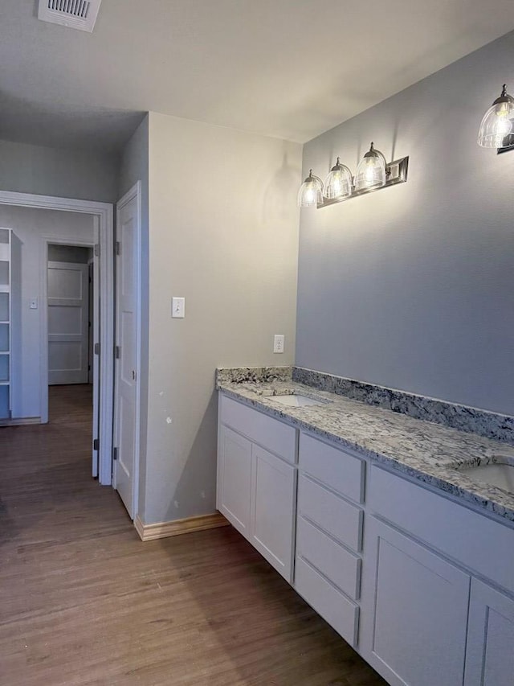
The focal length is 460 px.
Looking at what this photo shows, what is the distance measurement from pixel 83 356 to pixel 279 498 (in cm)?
664

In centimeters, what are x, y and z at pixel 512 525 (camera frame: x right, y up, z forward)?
(59, -42, 106)

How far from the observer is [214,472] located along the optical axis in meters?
2.81

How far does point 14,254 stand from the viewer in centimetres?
499

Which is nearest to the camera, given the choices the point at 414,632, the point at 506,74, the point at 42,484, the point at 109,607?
the point at 414,632

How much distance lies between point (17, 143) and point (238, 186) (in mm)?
1570

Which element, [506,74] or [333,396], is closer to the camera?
[506,74]

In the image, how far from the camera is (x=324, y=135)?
267 cm

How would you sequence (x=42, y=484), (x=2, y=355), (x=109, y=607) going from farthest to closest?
(x=2, y=355)
(x=42, y=484)
(x=109, y=607)

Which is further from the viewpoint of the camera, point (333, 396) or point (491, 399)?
point (333, 396)

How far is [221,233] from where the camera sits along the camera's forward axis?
2.72 m

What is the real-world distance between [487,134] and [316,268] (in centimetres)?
130

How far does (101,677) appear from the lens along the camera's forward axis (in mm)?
1641

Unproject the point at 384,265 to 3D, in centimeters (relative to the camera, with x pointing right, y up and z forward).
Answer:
(62, 38, 224)

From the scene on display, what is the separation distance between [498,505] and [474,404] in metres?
0.76

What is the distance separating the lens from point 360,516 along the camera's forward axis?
156 cm

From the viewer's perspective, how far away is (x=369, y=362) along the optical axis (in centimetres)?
234

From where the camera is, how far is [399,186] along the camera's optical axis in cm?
214

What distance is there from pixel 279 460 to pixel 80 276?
678cm

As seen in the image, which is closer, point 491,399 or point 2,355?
point 491,399

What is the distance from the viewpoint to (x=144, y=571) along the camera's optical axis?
2326 mm

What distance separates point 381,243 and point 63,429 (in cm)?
416

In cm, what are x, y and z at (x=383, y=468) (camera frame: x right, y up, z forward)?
(41, -40, 147)
